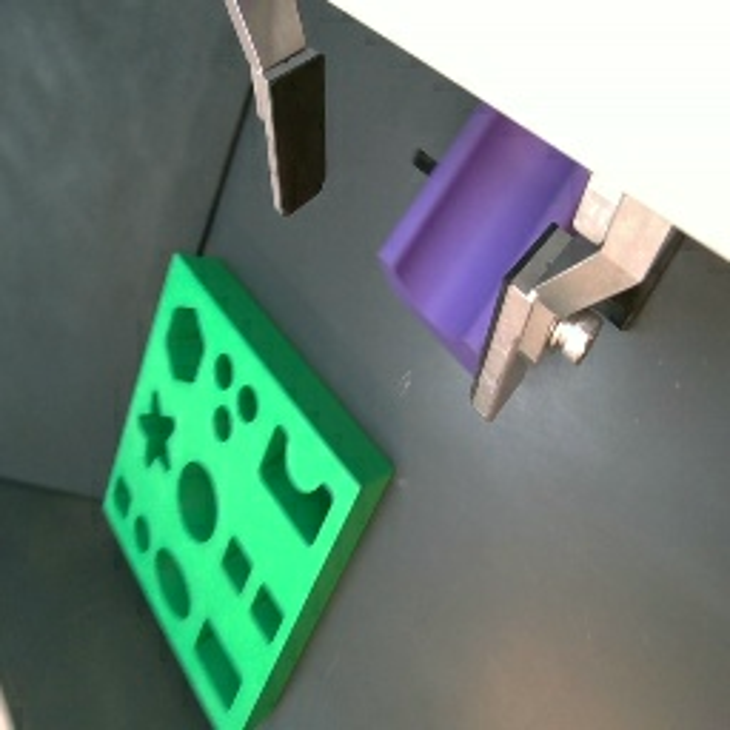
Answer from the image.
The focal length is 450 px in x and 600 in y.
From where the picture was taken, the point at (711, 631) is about 23.5 cm away.
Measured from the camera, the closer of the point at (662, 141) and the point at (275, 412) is the point at (662, 141).
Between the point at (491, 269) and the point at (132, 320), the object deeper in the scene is the point at (132, 320).
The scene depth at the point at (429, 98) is 30.8 cm.
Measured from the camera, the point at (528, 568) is 28.4 cm away.
